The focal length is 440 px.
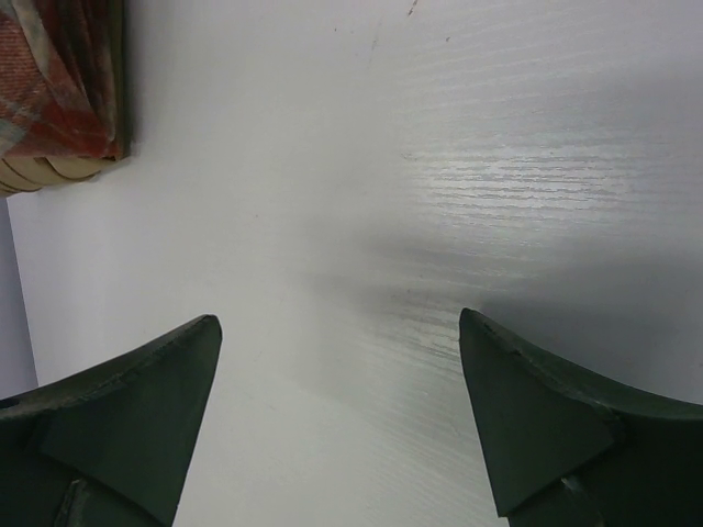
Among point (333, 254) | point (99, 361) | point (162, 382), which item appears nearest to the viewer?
point (162, 382)

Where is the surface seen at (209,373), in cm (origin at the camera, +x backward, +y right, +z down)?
(-13.7, -4.6, 3.4)

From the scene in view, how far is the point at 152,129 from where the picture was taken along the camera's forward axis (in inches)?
11.24

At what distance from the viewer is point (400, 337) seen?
0.570ft

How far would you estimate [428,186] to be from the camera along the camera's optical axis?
6.14 inches

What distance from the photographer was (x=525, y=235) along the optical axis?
0.136 metres

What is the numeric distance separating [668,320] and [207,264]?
230mm

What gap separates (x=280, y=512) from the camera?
0.809 ft

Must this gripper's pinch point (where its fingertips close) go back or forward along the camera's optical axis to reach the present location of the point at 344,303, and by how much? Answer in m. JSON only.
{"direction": "forward", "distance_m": 0.042}

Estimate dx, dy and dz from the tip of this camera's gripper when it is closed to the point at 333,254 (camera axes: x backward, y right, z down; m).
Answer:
(-0.043, -0.003, -0.025)

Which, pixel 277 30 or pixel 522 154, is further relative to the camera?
pixel 277 30

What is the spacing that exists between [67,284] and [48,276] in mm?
69

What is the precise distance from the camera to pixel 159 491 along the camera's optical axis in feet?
0.334

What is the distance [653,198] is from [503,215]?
0.041m

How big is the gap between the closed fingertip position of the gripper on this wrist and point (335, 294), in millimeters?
46

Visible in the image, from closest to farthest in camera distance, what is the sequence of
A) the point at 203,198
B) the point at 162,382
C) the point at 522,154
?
the point at 162,382
the point at 522,154
the point at 203,198

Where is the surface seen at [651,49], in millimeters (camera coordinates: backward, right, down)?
(-109, 77, -56)

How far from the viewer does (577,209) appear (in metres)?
0.125

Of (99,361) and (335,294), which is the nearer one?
(335,294)

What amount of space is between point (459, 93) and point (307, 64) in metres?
0.077

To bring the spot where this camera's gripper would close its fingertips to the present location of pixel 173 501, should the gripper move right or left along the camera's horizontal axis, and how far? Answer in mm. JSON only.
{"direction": "left", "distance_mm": 41}

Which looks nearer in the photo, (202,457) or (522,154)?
(522,154)

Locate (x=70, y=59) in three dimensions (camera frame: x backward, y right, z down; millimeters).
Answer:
(-260, -173, -128)

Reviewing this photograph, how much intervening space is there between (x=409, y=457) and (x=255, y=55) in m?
0.198

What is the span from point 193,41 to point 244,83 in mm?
55

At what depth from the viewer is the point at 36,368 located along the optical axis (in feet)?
2.034

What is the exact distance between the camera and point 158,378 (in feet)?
0.334
